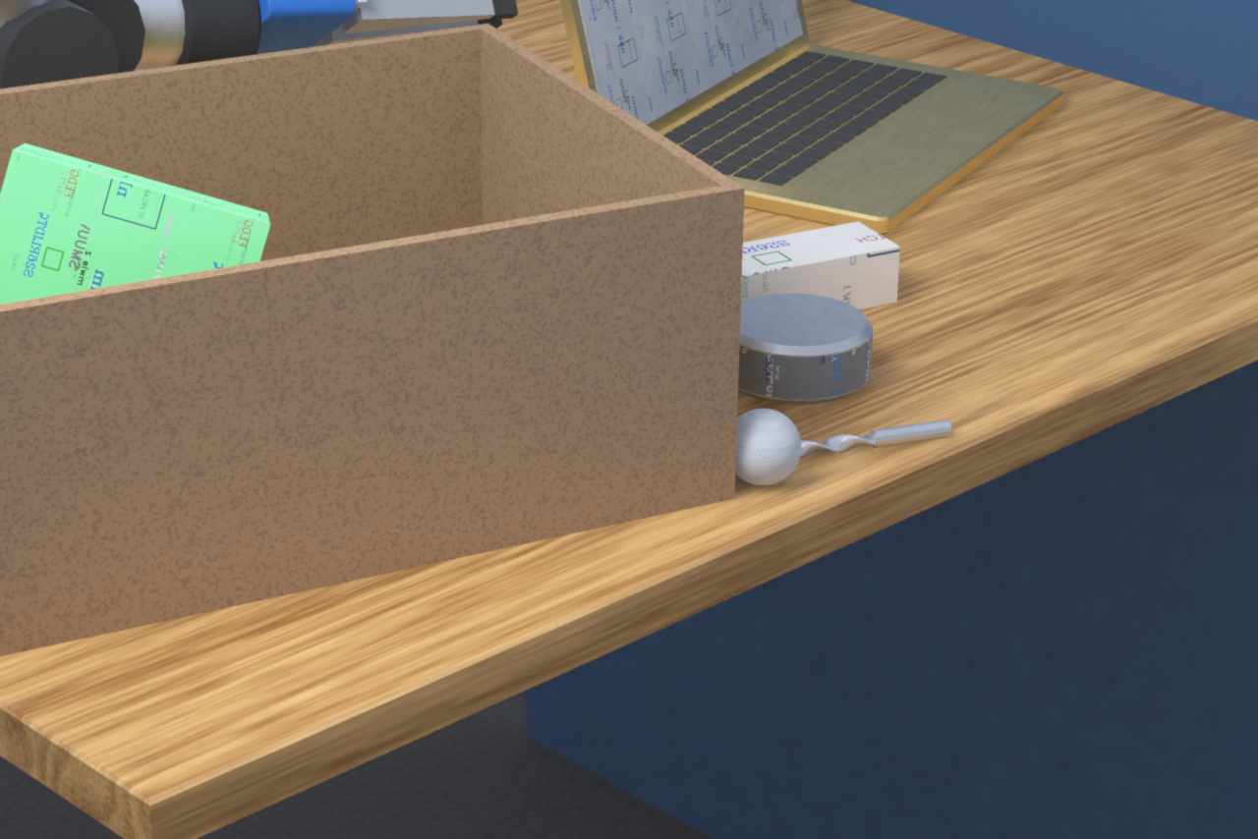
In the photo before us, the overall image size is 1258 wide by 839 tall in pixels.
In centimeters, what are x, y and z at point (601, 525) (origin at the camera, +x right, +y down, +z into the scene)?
(-1.4, 5.3, 154.9)

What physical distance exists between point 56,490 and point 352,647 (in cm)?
15.4

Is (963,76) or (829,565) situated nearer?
(963,76)

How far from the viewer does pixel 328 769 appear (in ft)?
4.515

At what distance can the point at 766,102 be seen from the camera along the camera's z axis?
2.124 meters

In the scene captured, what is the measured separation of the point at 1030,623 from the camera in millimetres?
2440

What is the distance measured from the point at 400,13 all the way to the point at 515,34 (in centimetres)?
39.3

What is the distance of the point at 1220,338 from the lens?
70.60 inches

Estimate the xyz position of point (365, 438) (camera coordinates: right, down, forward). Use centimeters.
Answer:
(-12.6, 0.9, 146.5)

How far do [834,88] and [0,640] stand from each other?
0.923 metres

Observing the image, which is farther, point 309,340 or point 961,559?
point 961,559

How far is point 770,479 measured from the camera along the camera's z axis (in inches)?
62.31

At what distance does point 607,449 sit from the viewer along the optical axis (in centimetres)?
153.3

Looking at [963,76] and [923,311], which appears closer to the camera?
[923,311]

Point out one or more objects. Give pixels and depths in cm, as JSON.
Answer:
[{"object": "ball", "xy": [766, 447], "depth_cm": 157.3}, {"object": "can", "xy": [802, 349], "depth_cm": 167.6}]

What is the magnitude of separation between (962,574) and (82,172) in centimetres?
119.7

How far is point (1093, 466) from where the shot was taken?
7.694 feet

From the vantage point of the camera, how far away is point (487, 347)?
1477mm
